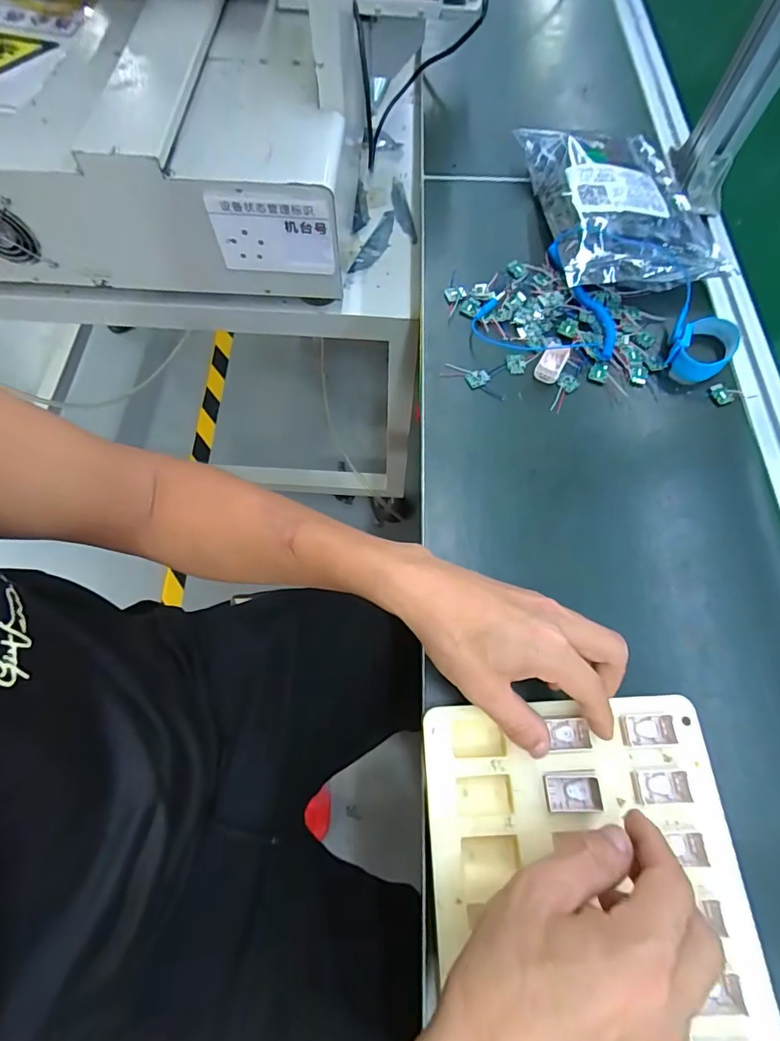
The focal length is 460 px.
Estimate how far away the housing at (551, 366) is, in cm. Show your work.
Endpoints: (565, 347), (546, 384)
Real size ≈ 3.9 cm
Size in the image = √((565 - 546)² + (384 - 347)²) = 42 px
Depth = focal length · real size / size in the image = 460 · 3.9 / 42 = 42.7 cm
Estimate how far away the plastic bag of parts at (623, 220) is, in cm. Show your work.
Endpoints: (514, 132), (730, 268)
Real size ≈ 27.4 cm
Size in the image = √((730 - 514)² + (268 - 132)²) = 255 px
Depth = focal length · real size / size in the image = 460 · 27.4 / 255 = 49.4 cm
